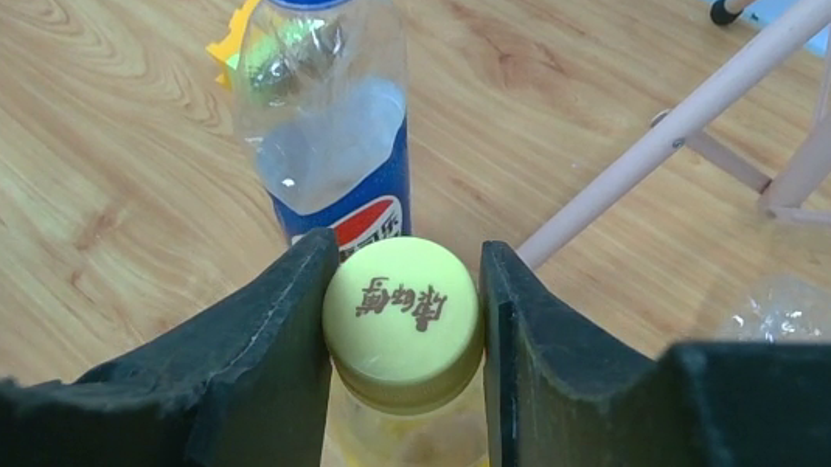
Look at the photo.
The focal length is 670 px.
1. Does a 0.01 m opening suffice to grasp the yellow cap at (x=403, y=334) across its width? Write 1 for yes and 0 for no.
0
